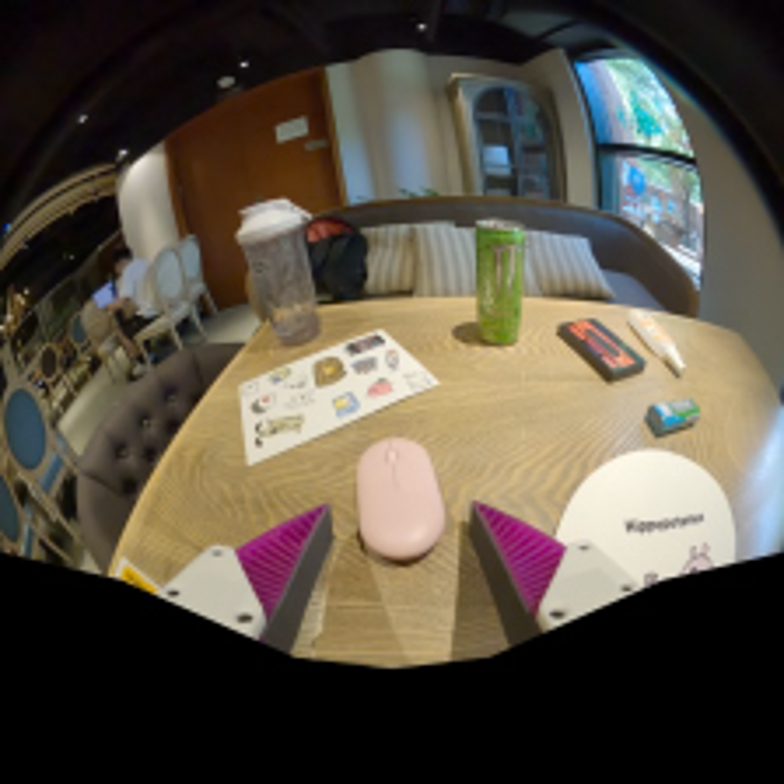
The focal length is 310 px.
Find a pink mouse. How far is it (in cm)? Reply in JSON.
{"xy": [400, 505], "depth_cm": 19.6}
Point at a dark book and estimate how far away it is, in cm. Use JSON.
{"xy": [600, 348], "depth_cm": 31.3}
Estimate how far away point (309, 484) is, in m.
0.247
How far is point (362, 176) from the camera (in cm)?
230.8
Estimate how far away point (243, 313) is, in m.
3.025
